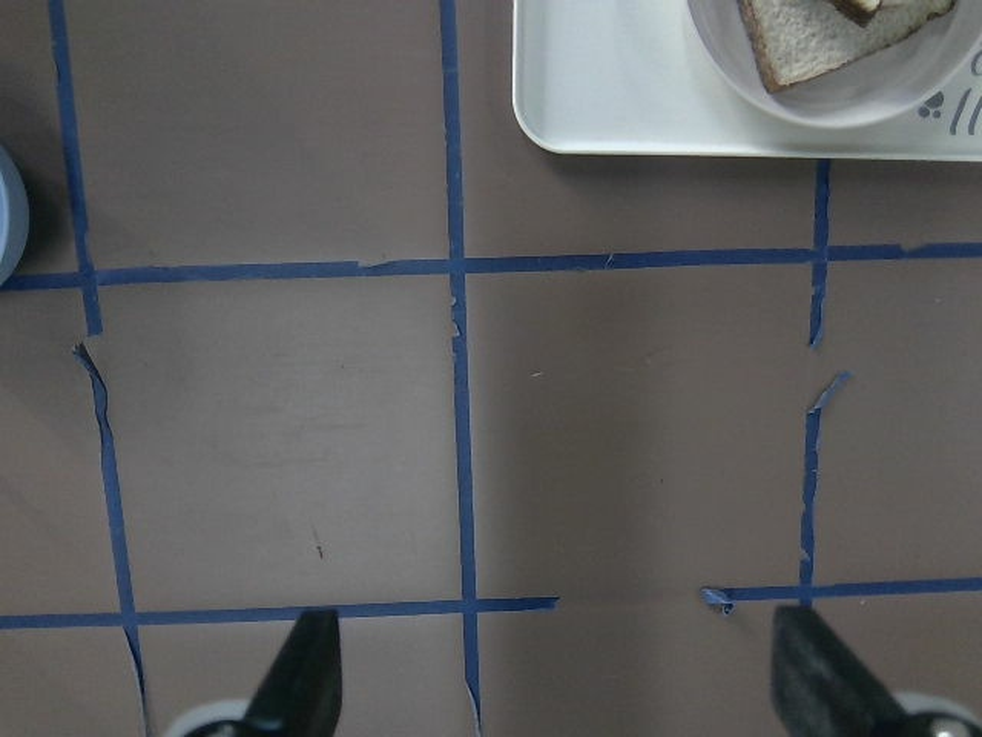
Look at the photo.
In the end effector's frame, what displacement reaches the bread at (803, 39)? -> About 173 mm right, 228 mm up and 302 mm forward.
